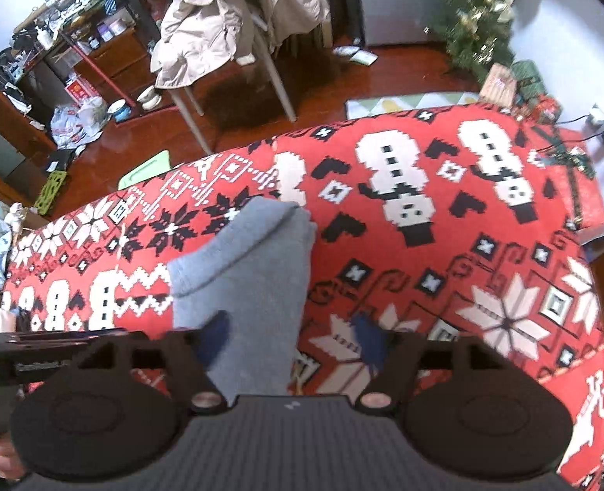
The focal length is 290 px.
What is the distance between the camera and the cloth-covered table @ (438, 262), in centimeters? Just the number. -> 23.7
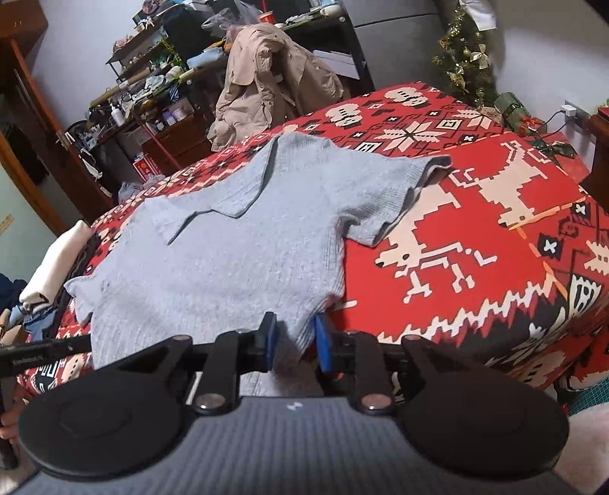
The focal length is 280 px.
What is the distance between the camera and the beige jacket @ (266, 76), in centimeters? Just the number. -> 89.0
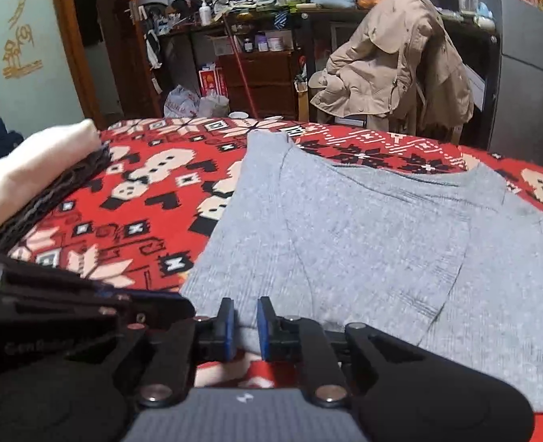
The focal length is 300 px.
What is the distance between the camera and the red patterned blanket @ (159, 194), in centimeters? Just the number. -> 29.9
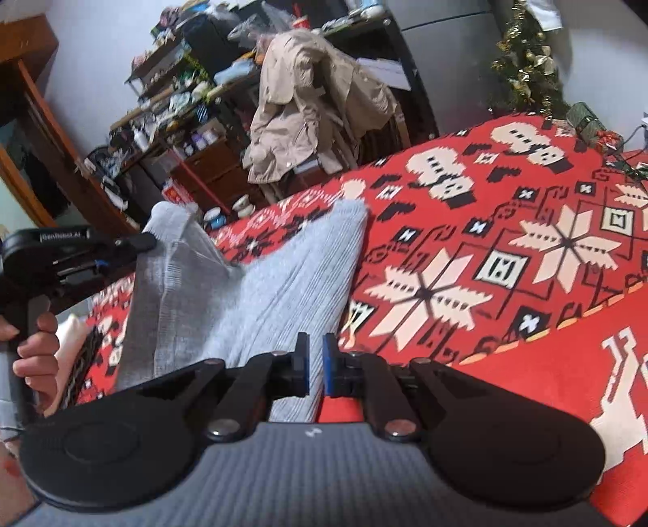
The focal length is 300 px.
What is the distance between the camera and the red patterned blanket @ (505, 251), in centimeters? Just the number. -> 20.1
